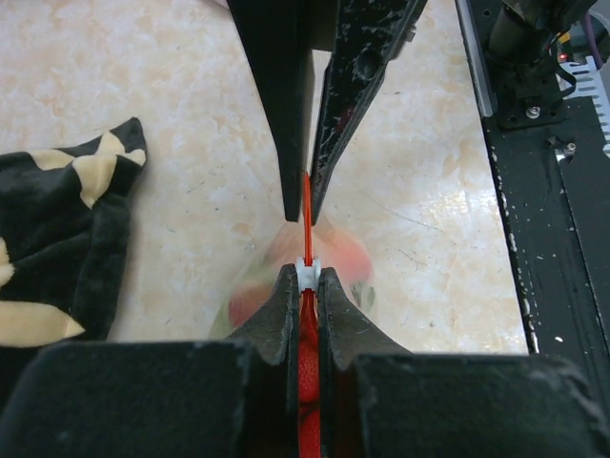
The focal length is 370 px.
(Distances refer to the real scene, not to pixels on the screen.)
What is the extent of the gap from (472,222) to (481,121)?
0.12 metres

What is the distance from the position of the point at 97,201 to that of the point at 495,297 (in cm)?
41.3

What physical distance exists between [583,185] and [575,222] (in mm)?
41

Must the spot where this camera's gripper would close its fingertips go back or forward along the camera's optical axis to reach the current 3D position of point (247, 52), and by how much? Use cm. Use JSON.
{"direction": "back", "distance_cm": 3.6}

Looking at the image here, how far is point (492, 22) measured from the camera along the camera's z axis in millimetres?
431

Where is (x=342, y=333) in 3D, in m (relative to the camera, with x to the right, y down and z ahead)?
(0.007, 0.023, 0.084)

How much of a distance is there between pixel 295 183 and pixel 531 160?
343 mm

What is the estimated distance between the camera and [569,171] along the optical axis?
379 mm

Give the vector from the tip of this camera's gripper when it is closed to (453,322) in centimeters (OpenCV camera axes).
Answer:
(14.0, 7.2, 21.4)

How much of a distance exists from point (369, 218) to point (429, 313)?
11.5 cm

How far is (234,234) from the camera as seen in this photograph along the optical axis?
1.360 ft

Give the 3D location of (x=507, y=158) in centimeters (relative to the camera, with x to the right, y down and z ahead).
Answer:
(21.1, -7.5, 39.4)

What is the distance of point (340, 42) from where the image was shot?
107 millimetres

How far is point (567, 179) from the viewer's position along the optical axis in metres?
0.38

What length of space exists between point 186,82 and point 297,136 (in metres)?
0.40

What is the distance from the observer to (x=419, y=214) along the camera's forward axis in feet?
1.29

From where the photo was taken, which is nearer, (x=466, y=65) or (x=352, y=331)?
(x=352, y=331)

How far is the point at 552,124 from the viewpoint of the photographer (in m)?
0.39

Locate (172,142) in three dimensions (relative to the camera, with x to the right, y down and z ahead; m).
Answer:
(-0.167, -0.106, 0.454)

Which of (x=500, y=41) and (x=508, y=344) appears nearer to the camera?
(x=508, y=344)

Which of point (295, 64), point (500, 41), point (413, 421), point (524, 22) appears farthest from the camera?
point (500, 41)

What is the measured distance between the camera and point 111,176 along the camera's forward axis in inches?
15.34

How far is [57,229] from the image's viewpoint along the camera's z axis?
336 mm

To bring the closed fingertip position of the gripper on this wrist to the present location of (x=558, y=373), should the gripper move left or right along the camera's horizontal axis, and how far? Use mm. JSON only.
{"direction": "right", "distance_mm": 21}

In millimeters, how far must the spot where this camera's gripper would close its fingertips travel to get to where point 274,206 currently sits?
275

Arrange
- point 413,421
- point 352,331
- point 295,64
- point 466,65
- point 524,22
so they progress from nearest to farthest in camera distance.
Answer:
point 413,421, point 352,331, point 295,64, point 524,22, point 466,65

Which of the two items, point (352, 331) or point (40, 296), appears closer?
point (352, 331)
